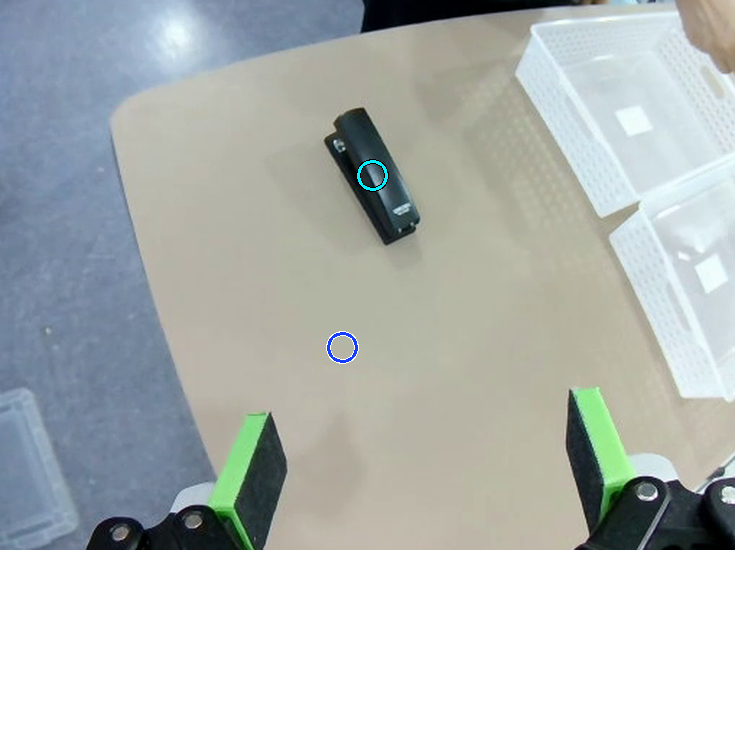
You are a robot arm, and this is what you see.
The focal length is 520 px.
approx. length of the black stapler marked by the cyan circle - 11.9 cm
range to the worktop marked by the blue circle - 43.5 cm
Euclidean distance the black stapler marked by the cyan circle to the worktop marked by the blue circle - 14.6 cm
